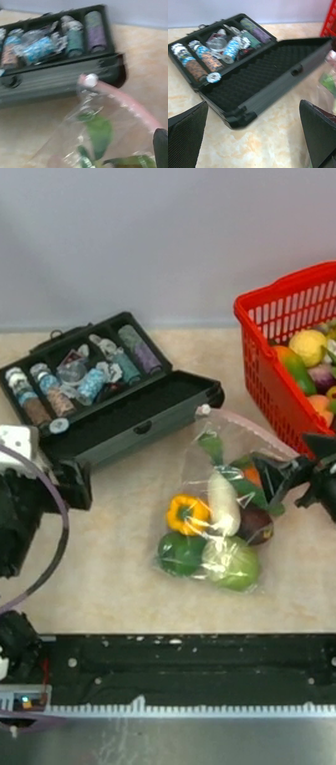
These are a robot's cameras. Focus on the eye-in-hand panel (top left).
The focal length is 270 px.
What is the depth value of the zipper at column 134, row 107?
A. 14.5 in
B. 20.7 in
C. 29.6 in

A

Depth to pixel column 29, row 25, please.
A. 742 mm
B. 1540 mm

A

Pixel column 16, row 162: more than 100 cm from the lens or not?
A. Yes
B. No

B

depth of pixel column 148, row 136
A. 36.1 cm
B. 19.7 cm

A

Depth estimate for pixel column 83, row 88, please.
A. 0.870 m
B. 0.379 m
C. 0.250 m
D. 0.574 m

B

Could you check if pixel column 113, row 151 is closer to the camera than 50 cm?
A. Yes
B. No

A

